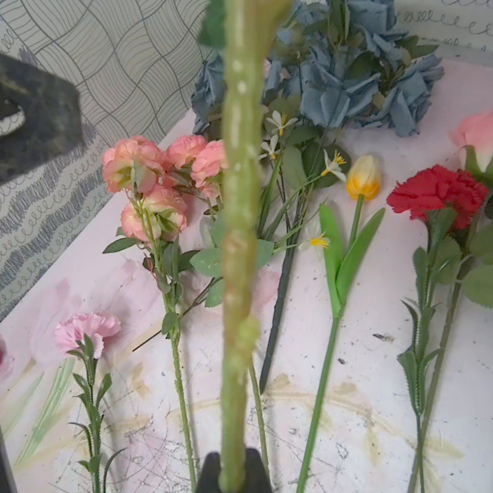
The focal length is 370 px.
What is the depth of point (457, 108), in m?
0.386
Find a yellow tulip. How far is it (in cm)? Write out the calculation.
Location: (364, 176)
Endpoints: (363, 155), (363, 197)
Size in pixels = 197 - 155 = 42 px
Physical size ≈ 4.0 cm
Depth = focal length · physical size / size in pixels = 370 · 4.0 / 42 = 35.2 cm
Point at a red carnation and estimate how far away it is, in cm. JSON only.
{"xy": [441, 188], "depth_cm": 28.9}
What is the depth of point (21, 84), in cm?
9.5
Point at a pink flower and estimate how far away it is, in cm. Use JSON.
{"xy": [492, 135], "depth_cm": 30.5}
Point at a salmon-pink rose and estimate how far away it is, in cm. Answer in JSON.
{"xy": [163, 206], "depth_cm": 42.6}
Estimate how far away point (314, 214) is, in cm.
38.6
